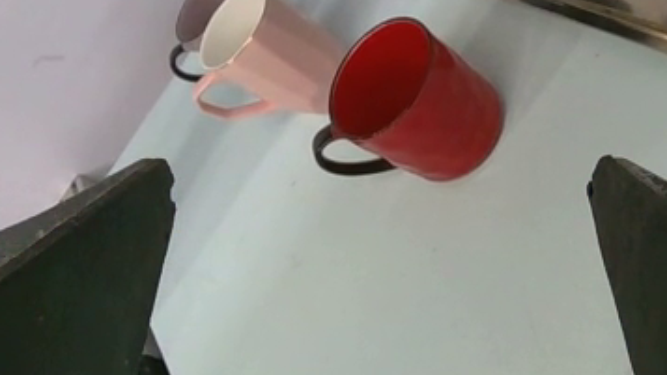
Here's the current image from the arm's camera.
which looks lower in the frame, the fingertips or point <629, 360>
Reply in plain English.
In the frame, point <629, 360> appears lower than the fingertips.
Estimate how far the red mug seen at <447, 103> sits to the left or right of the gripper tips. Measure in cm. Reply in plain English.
To line the gripper up with the red mug seen at <447, 103>, it needs to move 3.8cm right.
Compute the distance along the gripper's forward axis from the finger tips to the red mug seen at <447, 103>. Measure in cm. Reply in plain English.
Along the tool axis, the red mug seen at <447, 103> sits beyond the tool tip by 19.6cm.
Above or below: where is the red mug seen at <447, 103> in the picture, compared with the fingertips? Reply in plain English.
In the picture, the red mug seen at <447, 103> is above the fingertips.
